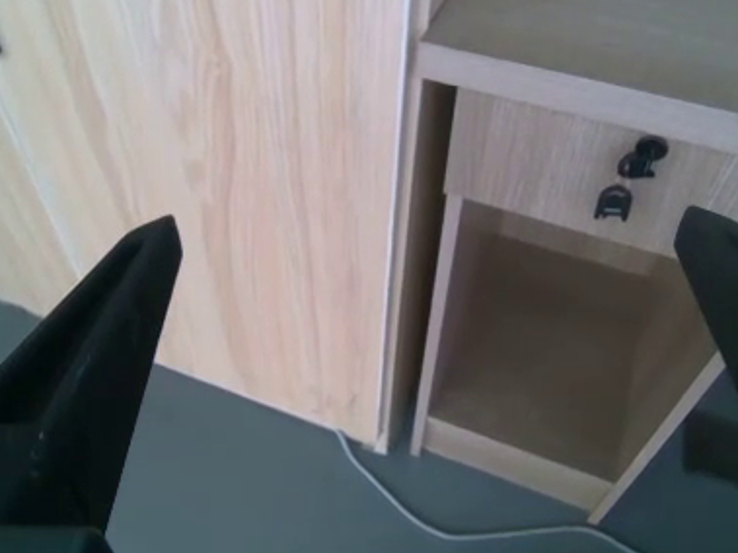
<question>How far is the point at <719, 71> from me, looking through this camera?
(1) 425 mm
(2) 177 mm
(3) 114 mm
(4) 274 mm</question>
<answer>(1)</answer>
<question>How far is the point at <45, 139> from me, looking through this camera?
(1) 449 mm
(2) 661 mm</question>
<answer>(2)</answer>
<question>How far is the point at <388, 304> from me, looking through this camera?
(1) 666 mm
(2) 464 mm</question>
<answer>(1)</answer>
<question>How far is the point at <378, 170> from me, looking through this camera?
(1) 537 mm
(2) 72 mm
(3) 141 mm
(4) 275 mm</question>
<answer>(1)</answer>
